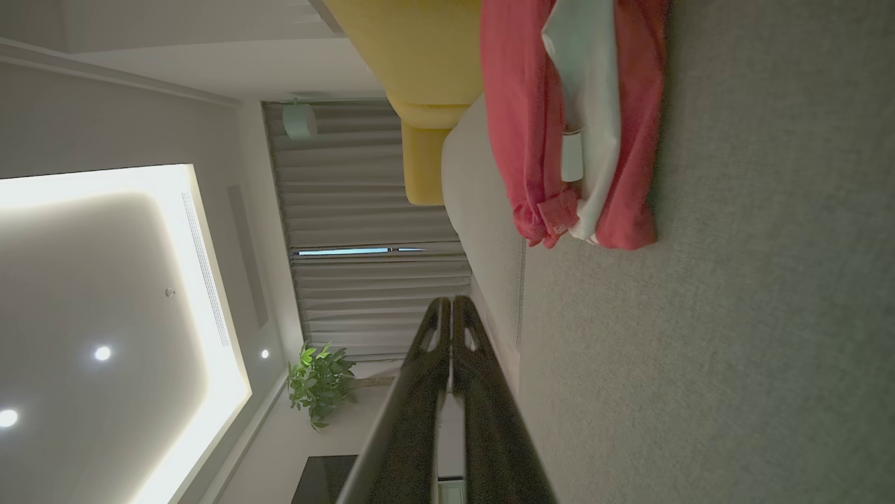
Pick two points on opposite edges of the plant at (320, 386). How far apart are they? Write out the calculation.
Actual size ~ 56.5 cm
Endpoints: (290, 390), (349, 383)
Apparent size = sqrt((349 - 290)**2 + (390 - 383)**2) = 59 px
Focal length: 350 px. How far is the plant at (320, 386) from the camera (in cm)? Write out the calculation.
Depth = focal length * actual size / apparent size = 350 * 56.5 / 59 = 335.2 cm
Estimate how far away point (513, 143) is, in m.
0.22
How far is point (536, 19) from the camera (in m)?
0.15
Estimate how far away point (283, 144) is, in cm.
343.2
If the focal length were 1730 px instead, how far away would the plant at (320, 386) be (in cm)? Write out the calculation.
Depth = focal length * actual size / apparent size = 1730 * 56.5 / 59 = 1656.7 cm
